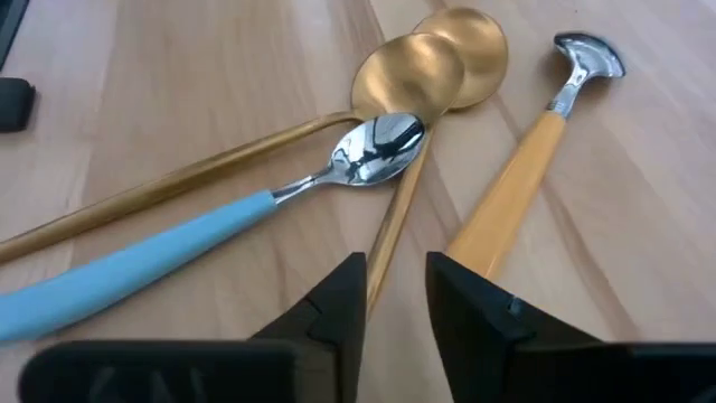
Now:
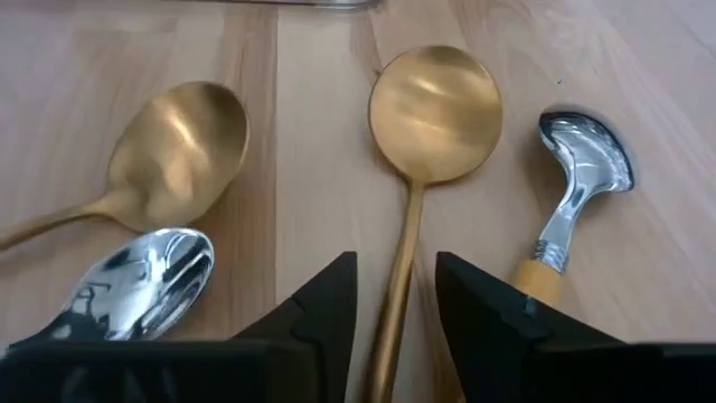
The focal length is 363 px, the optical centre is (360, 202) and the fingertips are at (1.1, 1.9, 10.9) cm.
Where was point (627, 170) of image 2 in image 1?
[619, 66]
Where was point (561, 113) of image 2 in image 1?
[570, 34]
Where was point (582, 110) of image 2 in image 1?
[586, 33]
